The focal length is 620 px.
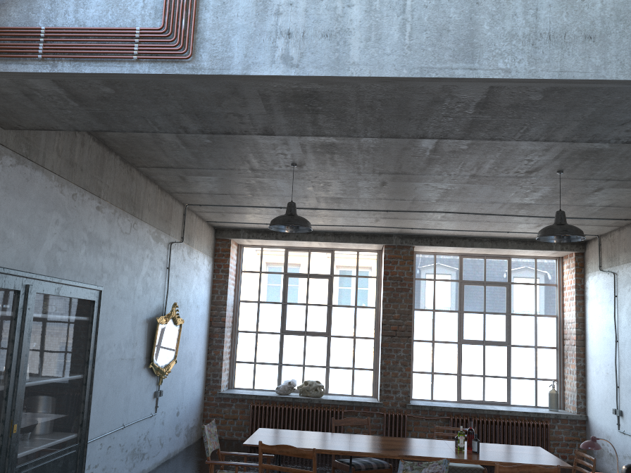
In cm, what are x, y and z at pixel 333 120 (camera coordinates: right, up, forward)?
(12, 79, 422)

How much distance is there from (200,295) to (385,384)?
12.1 feet

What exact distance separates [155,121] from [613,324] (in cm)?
840

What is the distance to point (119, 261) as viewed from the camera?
717 cm

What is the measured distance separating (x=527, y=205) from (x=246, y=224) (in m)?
4.95

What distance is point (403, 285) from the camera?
1159 centimetres

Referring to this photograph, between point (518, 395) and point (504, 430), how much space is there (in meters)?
1.15

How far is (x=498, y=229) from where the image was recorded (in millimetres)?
10665

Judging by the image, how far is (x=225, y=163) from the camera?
23.8ft

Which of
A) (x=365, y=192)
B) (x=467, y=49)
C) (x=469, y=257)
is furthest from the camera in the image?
(x=469, y=257)

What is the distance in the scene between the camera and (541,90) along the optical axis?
358cm

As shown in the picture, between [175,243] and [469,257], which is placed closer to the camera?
[175,243]

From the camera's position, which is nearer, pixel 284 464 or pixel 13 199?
pixel 13 199

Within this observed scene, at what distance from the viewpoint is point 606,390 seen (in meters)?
10.2

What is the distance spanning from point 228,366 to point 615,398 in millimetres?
6773

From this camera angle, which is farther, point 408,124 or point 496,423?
point 496,423

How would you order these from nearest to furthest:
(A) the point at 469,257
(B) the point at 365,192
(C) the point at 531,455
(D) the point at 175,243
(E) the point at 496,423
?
(C) the point at 531,455
(B) the point at 365,192
(D) the point at 175,243
(E) the point at 496,423
(A) the point at 469,257

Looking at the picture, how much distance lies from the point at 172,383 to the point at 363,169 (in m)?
4.66

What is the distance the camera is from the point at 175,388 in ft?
31.6

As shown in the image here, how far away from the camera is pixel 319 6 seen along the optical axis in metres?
3.58

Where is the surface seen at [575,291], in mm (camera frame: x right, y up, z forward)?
(4689, -1000, 11400)

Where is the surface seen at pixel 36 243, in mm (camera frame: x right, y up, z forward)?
(-2396, -64, 5303)

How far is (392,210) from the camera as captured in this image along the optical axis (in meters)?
9.45
